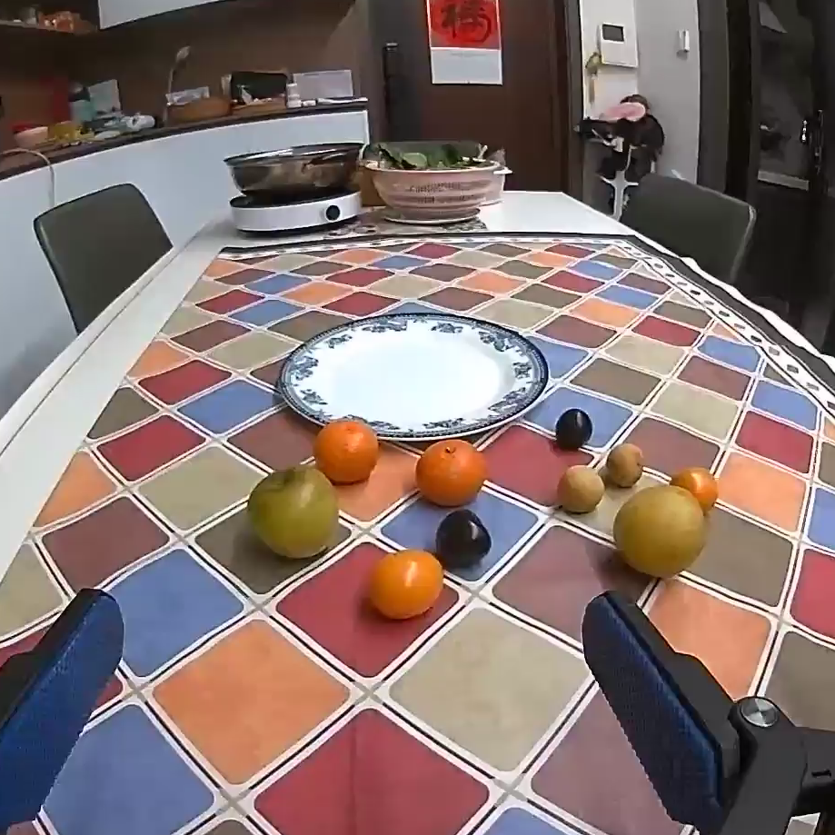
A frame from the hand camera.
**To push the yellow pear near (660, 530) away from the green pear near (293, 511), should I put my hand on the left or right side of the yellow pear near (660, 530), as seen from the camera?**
left

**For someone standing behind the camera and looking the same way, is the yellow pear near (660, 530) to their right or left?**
right

